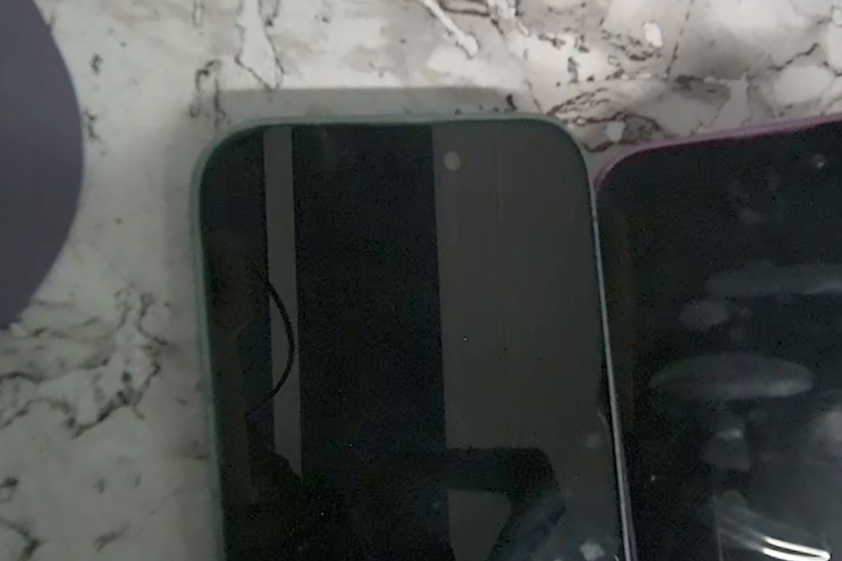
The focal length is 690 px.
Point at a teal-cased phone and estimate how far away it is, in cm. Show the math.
Pixel: (400, 399)
Edges: (218, 499), (613, 463)
Size in pixels = √((613 − 218)² + (499 − 463)²) = 397 px
Real size ≈ 6.9 cm
Depth = focal length × real size ÷ size in pixels = 690 × 6.9 ÷ 397 = 12.0 cm
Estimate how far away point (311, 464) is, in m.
0.11
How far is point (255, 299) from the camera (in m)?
0.10
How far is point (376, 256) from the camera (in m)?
0.11
